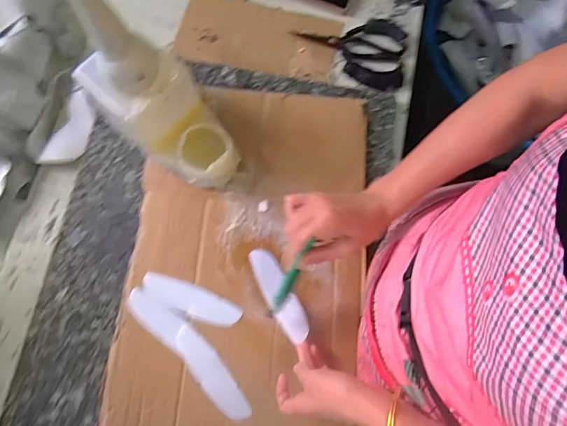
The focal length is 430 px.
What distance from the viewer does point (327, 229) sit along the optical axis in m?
0.466

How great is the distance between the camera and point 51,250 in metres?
0.608

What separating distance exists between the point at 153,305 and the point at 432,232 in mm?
363

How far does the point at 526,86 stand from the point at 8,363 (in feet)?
2.288

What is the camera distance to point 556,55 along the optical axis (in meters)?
0.392

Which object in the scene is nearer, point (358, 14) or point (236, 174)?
point (236, 174)

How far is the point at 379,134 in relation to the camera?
665 millimetres

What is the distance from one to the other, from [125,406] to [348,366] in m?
0.289

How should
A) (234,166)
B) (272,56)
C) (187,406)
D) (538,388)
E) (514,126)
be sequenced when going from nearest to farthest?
(538,388) → (514,126) → (187,406) → (234,166) → (272,56)

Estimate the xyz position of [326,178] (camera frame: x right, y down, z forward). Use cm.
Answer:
(6.3, -5.1, 63.7)

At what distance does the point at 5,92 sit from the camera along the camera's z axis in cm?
60.6

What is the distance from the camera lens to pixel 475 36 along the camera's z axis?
3.185ft

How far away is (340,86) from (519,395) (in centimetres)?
54.0

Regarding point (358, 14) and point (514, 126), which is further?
point (358, 14)

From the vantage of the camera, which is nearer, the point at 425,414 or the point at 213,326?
the point at 425,414

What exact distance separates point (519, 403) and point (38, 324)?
0.565m

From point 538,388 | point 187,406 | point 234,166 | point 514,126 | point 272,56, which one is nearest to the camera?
point 538,388

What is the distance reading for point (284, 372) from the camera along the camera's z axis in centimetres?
56.0

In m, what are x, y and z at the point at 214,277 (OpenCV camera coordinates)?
(-0.094, 0.087, 0.587)

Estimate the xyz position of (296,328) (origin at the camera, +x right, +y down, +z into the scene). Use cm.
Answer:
(1.7, 14.9, 56.0)

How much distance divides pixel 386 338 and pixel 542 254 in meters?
0.250

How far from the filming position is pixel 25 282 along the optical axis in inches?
23.66

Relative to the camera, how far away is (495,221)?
0.286m
